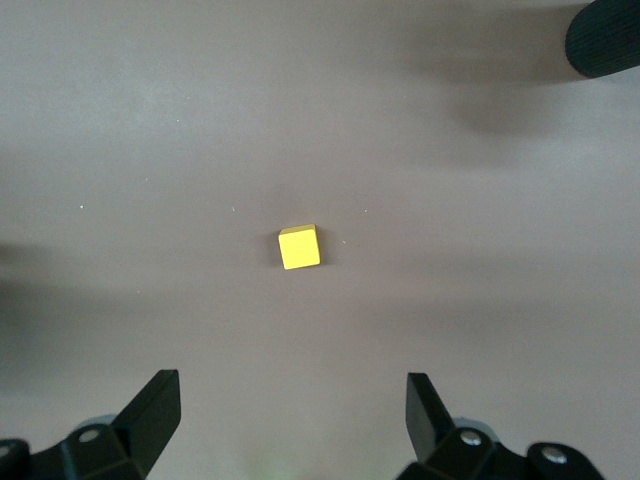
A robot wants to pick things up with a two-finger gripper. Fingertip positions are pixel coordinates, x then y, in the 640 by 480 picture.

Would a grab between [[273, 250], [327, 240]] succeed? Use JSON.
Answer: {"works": true}

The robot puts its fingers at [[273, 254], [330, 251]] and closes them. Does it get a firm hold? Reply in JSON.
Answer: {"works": true}

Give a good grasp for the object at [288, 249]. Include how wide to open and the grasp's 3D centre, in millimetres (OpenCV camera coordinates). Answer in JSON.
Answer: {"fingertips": [[276, 248], [325, 240]], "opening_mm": 71, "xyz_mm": [-31, 4, 554]}

